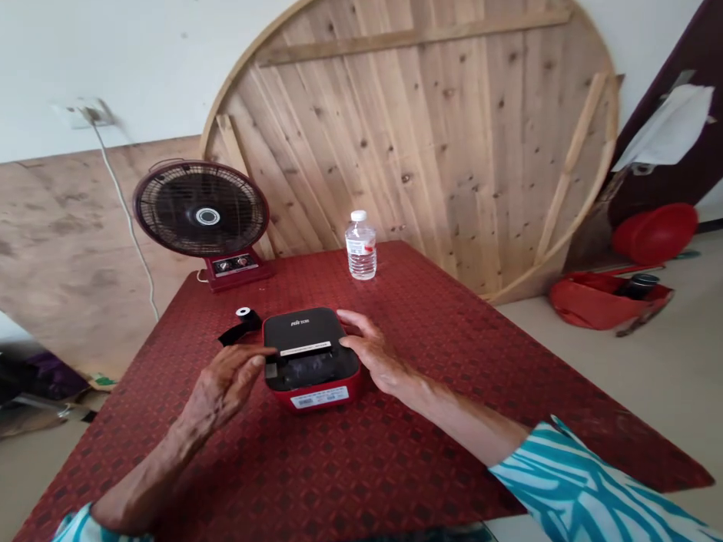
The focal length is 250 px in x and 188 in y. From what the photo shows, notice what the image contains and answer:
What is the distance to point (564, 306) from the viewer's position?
1508 mm

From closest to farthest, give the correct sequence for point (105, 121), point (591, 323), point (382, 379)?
point (382, 379) → point (105, 121) → point (591, 323)

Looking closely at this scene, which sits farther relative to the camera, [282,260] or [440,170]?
[440,170]

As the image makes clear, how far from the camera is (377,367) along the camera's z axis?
29.4cm

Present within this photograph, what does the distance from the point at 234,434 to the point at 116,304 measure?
0.949 metres

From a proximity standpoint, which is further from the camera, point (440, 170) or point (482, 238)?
point (482, 238)

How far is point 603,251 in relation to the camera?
196.0cm

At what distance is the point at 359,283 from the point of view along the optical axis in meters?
0.635

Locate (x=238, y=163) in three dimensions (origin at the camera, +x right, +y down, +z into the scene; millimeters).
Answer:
(-366, -428, 678)

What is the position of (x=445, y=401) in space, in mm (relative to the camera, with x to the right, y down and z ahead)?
(82, 177, 277)

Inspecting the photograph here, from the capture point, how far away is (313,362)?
29.4 cm

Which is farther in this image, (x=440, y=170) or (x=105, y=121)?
(x=440, y=170)

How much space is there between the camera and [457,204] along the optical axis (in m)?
1.059

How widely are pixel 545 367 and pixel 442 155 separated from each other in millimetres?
866

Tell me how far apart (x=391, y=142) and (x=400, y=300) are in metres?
0.680

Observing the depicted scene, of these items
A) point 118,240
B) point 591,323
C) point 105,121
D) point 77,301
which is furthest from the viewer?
point 591,323

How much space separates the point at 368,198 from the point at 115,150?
0.788m

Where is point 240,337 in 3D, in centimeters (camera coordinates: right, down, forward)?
(-24.3, 17.8, 45.8)

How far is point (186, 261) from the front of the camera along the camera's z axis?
897 mm

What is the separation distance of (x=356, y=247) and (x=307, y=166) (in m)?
0.456

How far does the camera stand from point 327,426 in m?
0.329

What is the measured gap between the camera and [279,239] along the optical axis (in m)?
0.865

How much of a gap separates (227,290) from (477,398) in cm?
58.9
